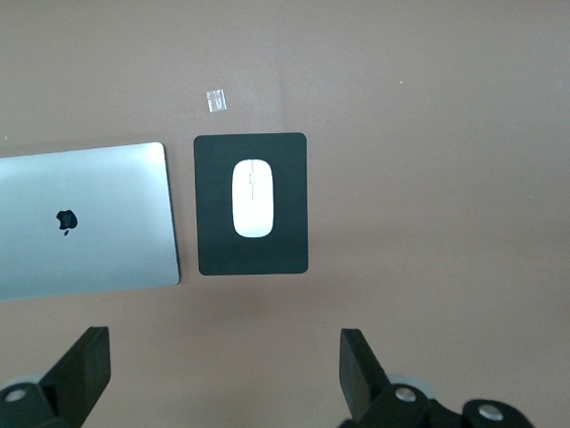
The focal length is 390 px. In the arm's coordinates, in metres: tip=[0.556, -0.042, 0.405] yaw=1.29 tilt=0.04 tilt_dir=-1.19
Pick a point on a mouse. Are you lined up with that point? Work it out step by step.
Mouse: pixel (252, 185)
Going straight down, the gripper lands at: (251, 202)
Error right in the image ≈ 0.002 m
Error up in the image ≈ 0.025 m
Image right, in the arm's axes = (cos(yaw), sin(yaw)) = (cos(1.29), sin(1.29)) = (0.277, 0.961)
Image up, in the arm's axes = (-sin(yaw), cos(yaw)) = (-0.961, 0.277)
Move = error right · image right + error up · image up = 0.002 · (0.277, 0.961) + 0.025 · (-0.961, 0.277) = (-0.023, 0.009) m
Target = tip + move = (0.556, -0.042) + (-0.023, 0.009) = (0.533, -0.033) m
Distance to move = √((-0.023)² + 0.009²) = 0.025 m
Lined up (within 0.02 m)? 0.025 ≥ 0.02, so no
